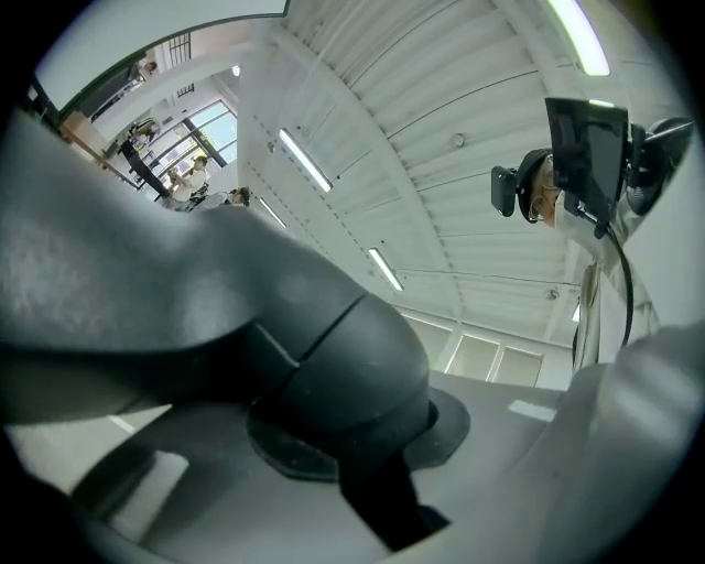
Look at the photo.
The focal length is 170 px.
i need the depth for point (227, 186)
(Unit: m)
4.68 meters
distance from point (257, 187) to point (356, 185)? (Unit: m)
4.19 meters
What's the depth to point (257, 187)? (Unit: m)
4.63 meters
